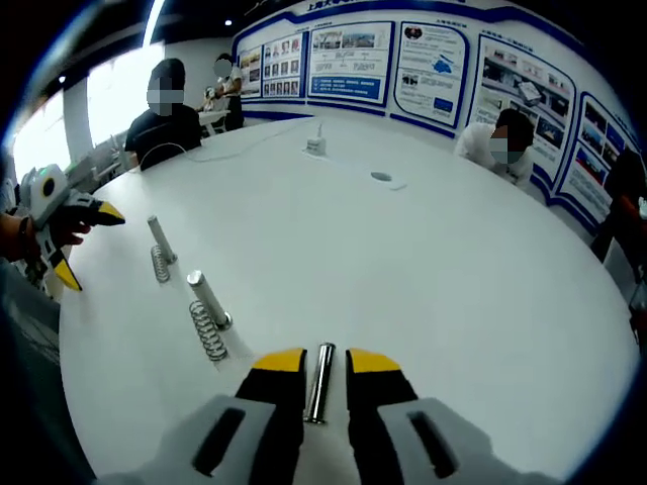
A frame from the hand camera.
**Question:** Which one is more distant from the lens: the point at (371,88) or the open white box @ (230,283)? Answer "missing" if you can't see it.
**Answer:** missing

**Question:** What's the distance between the point at (345,274) and the point at (238,151)?
**Answer:** 0.467 m

